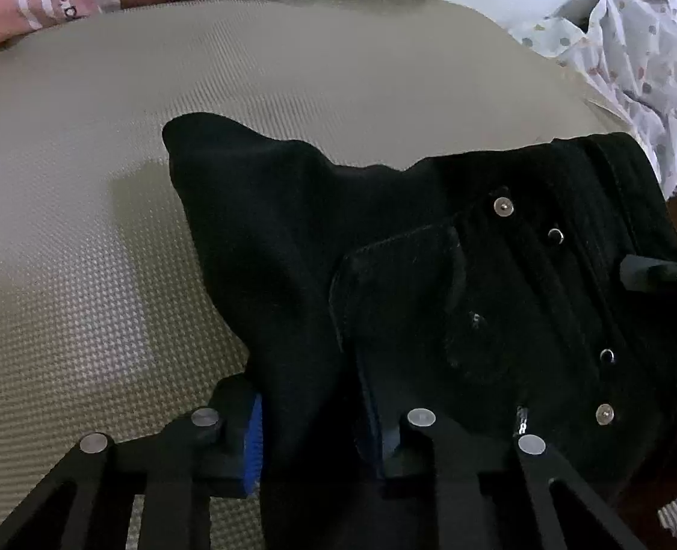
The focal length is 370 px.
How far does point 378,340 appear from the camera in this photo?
14.5 centimetres

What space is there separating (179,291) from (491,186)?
160mm

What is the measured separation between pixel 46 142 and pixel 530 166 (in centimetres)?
28.6

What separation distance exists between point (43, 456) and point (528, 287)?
229 mm

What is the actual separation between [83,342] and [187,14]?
303 millimetres

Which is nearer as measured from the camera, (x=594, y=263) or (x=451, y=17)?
(x=594, y=263)

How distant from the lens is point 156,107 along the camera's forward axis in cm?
20.0

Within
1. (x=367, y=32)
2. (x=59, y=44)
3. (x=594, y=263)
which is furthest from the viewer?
(x=367, y=32)

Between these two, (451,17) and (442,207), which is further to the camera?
(451,17)

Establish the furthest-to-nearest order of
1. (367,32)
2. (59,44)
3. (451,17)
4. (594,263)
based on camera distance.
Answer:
(451,17), (367,32), (59,44), (594,263)

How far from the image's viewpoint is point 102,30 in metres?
0.224

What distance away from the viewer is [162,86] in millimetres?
211

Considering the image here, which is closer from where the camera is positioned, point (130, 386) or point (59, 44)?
point (130, 386)

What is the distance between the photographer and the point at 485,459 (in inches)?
2.82

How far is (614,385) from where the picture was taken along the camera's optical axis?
140 mm

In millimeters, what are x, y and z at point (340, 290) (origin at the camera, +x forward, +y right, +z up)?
(147, 1, -6)

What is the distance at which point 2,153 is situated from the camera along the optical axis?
0.153m

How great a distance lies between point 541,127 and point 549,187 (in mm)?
220

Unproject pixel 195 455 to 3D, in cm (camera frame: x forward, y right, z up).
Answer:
(7.0, -3.1, -4.0)

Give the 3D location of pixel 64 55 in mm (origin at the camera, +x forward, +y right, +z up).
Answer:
(204, -227, 181)

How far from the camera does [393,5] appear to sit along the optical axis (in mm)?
395

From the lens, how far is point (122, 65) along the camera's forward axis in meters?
0.213

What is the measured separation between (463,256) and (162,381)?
5.60 inches
